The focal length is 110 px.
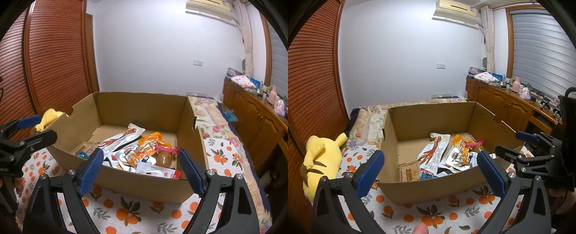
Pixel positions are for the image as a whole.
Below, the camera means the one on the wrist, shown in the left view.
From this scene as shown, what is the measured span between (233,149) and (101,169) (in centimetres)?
36.2

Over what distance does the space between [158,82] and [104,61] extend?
1.161 m

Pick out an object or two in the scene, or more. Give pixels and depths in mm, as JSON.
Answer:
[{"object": "white chicken-foot pack", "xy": [122, 138], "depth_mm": 305}, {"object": "blue wrapper", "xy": [83, 154], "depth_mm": 209}, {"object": "pink-tied brown pouch", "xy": [163, 157], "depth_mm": 230}, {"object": "orange pack", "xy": [153, 140], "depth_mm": 294}, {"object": "white-and-red packet", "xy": [162, 172], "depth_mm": 208}, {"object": "open cardboard box", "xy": [144, 185], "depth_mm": 123}]

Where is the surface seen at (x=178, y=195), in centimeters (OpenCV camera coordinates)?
(5.4, 11.1, 12.8)

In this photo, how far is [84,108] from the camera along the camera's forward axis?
31.1cm

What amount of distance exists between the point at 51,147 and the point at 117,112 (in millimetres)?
241

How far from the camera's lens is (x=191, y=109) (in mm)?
223

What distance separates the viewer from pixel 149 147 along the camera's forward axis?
282 mm

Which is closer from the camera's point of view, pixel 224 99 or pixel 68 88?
pixel 68 88

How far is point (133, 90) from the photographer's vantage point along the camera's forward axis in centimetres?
214.5

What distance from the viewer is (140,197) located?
0.173m

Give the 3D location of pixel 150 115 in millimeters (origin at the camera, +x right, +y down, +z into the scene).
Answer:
(29, -12, 338)

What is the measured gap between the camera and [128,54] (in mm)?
1767

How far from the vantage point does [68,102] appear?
2.864 ft

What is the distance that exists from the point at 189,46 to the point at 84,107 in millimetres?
1943

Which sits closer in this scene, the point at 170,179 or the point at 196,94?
the point at 170,179

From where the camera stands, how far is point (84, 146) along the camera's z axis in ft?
0.888

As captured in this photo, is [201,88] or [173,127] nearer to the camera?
[173,127]
